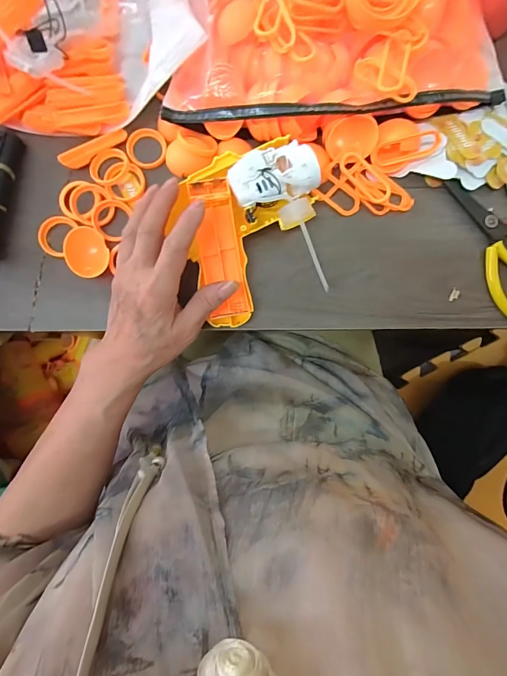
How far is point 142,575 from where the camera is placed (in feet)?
0.55

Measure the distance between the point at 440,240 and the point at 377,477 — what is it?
0.715ft

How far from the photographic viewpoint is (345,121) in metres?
0.29

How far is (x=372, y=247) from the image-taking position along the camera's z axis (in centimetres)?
30.7

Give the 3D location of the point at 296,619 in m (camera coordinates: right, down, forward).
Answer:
(0.020, 0.132, 0.156)

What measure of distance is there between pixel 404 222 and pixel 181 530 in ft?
1.00

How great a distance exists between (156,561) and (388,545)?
0.12 meters

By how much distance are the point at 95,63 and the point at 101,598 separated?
39.9cm

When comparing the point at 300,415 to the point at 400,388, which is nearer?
the point at 300,415

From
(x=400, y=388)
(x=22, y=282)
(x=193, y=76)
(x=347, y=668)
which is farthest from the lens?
(x=400, y=388)

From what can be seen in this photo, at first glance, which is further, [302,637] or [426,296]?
[426,296]

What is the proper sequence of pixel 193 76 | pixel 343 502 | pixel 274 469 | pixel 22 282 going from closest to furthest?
pixel 343 502 → pixel 274 469 → pixel 193 76 → pixel 22 282

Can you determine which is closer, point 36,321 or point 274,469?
point 274,469

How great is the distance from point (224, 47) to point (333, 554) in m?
0.38

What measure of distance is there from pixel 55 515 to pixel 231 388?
185mm

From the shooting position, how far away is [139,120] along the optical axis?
30.2 cm

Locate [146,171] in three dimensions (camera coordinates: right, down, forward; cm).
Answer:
(-9.7, -15.0, 30.2)

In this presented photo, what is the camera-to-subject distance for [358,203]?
304 mm

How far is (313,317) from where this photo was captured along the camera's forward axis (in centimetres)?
30.3

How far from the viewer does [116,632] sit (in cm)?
14.8

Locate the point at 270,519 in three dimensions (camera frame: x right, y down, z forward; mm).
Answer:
(10, 104, 192)

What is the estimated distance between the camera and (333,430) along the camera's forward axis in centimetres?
31.4

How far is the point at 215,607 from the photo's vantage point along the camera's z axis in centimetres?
15.9
